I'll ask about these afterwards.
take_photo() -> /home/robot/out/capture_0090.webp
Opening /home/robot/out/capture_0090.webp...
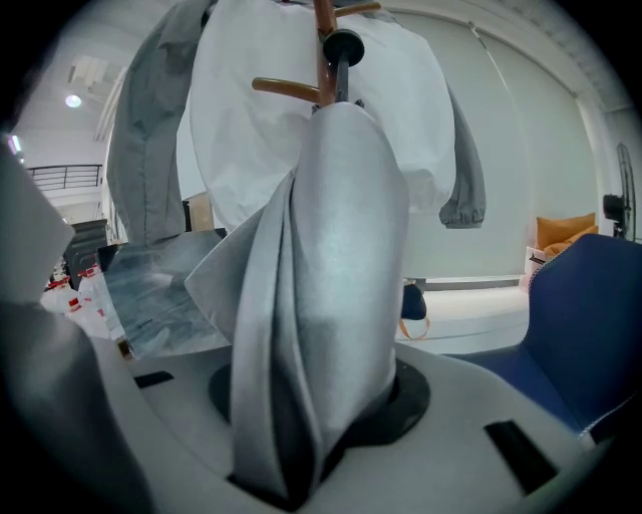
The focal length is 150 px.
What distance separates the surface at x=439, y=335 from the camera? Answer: The surface at x=439, y=335 appears at a camera distance of 54.9 centimetres.
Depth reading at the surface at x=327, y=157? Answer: Seen from the camera, the surface at x=327, y=157 lies at a depth of 6.5 centimetres.
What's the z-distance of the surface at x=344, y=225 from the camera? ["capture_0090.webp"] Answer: The distance between the camera and the surface at x=344, y=225 comes out to 6.6 centimetres.
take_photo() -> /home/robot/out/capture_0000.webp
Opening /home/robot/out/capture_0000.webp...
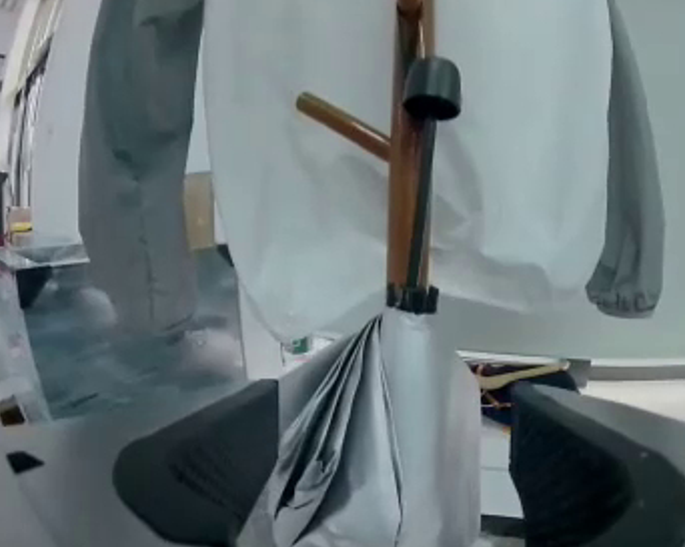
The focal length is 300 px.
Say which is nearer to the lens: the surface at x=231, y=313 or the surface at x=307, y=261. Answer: In the comparison between the surface at x=231, y=313 and the surface at x=307, y=261, the closer to the camera is the surface at x=307, y=261.
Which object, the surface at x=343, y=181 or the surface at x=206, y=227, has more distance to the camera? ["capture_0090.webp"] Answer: When the surface at x=343, y=181 and the surface at x=206, y=227 are compared by camera distance, the farther is the surface at x=206, y=227.
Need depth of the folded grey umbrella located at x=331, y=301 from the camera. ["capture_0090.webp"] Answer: The folded grey umbrella located at x=331, y=301 is at a depth of 6.4 centimetres.
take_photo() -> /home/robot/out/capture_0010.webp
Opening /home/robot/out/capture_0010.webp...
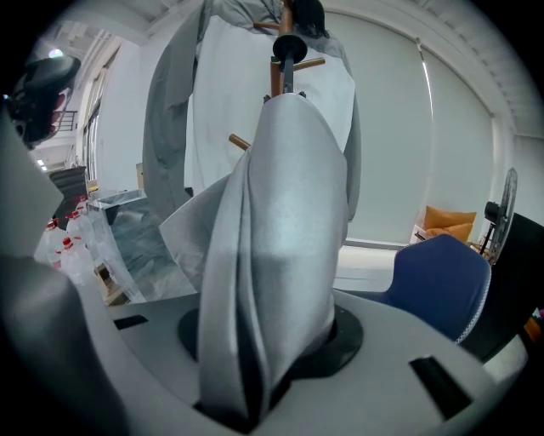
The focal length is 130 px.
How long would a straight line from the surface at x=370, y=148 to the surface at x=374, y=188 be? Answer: The surface at x=370, y=148 and the surface at x=374, y=188 sit about 27.9 centimetres from each other.
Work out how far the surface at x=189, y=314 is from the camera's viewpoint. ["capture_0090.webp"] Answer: The surface at x=189, y=314 lies at roughly 43.9 centimetres from the camera.
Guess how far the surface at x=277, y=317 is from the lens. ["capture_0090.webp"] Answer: The z-distance from the camera to the surface at x=277, y=317 is 6.4 centimetres.
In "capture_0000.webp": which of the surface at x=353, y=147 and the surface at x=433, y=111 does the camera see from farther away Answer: Measured from the camera, the farther of the surface at x=353, y=147 and the surface at x=433, y=111 is the surface at x=353, y=147.
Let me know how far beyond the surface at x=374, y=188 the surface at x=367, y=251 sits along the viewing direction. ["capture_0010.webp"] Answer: Taking the surface at x=374, y=188 as the reference, the surface at x=367, y=251 is farther away by 16.7 centimetres.
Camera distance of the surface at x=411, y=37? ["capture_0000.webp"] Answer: The range from the camera to the surface at x=411, y=37 is 17.1 centimetres.
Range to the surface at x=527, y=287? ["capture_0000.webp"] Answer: The distance between the lens and the surface at x=527, y=287 is 22.2 centimetres.
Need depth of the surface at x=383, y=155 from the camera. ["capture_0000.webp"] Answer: The surface at x=383, y=155 has a depth from the camera of 20.6 centimetres.
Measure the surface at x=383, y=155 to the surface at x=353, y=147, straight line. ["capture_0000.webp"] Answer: The actual distance between the surface at x=383, y=155 and the surface at x=353, y=147 is close to 3.3 centimetres.
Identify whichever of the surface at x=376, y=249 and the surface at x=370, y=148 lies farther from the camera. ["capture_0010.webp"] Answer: Ranking the surface at x=376, y=249 and the surface at x=370, y=148 by depth, the farther comes out as the surface at x=376, y=249.
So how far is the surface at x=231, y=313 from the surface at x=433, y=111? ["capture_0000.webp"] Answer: The distance separating the surface at x=231, y=313 and the surface at x=433, y=111 is roughly 76.9 centimetres.
